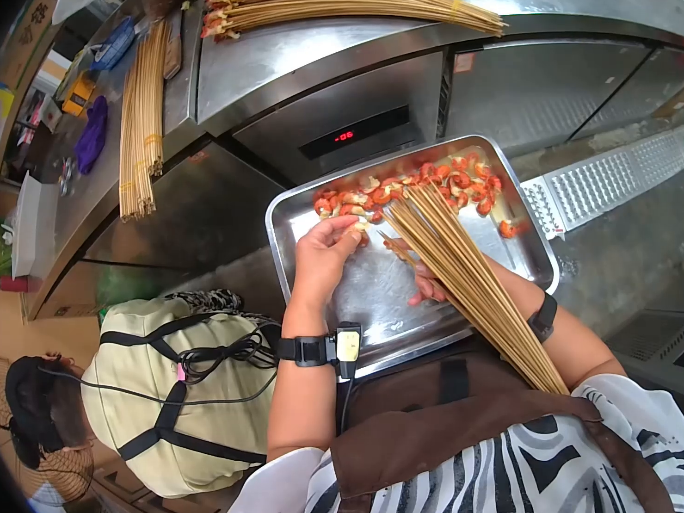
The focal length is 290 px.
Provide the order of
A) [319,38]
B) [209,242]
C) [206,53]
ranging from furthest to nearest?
[209,242]
[206,53]
[319,38]

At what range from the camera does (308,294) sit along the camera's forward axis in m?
0.326

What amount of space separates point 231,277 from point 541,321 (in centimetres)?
114.0

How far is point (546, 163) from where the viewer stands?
898 millimetres

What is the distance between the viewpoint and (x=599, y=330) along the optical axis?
725 mm

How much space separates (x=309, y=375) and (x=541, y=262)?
0.364m

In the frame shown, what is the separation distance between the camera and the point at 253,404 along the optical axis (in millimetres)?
463

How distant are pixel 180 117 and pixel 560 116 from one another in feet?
4.368

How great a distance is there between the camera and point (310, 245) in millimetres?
350

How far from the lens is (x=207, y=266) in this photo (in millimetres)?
1246

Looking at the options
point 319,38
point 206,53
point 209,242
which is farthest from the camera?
point 209,242

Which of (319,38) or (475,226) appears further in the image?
(475,226)

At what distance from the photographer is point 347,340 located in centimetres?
33.3

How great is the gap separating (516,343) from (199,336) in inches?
19.43

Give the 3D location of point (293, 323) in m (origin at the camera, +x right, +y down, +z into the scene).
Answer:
(-0.058, 0.078, 0.325)

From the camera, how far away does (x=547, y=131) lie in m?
0.885

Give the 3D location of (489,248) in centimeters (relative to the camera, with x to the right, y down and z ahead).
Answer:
(23.0, -1.1, 40.3)

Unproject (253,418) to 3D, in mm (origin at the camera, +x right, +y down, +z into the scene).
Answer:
(-174, 298, 451)

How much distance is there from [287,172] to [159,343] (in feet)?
1.313

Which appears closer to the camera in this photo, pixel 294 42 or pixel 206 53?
pixel 294 42

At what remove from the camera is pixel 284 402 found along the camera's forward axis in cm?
29.9

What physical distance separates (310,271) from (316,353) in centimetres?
9.7

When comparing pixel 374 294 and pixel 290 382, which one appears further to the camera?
pixel 374 294
